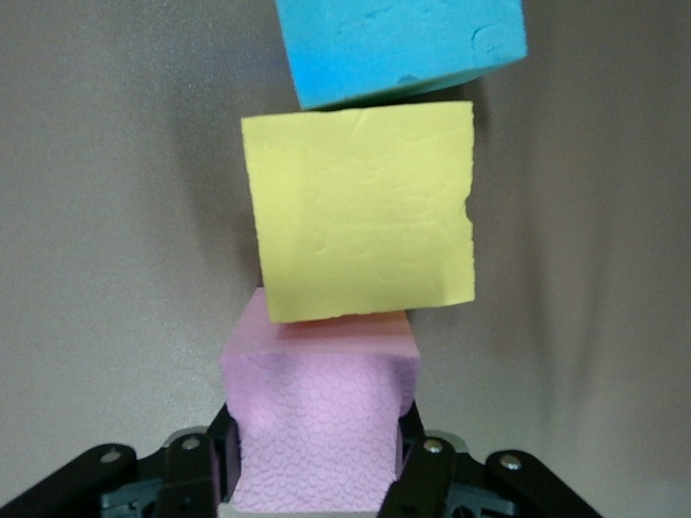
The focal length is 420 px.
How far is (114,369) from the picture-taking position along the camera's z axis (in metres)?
0.181

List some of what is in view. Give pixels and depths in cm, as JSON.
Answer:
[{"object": "cyan block", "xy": [400, 44], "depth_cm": 10.8}, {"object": "yellow block", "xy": [362, 212], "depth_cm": 11.8}, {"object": "pink block", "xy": [319, 409], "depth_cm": 12.7}]

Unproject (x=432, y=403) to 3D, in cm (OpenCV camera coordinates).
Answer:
(4.1, 6.9, 20.7)

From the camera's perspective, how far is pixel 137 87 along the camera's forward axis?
15.4cm

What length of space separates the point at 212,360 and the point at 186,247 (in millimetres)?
52

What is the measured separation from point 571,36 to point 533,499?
0.561 feet

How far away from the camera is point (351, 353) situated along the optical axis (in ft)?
0.403

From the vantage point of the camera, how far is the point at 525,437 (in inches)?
8.62

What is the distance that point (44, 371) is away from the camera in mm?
177

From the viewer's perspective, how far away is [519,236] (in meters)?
0.189

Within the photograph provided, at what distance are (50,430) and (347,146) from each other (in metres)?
0.183

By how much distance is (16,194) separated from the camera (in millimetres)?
157

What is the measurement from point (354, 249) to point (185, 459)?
0.071m

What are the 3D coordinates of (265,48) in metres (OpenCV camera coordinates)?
(-0.032, -0.081, 0.156)

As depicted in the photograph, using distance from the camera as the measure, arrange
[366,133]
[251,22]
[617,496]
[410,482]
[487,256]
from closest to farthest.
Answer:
[410,482]
[366,133]
[251,22]
[487,256]
[617,496]

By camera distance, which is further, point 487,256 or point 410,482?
point 487,256

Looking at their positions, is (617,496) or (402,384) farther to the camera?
(617,496)

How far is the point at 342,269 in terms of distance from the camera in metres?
0.121
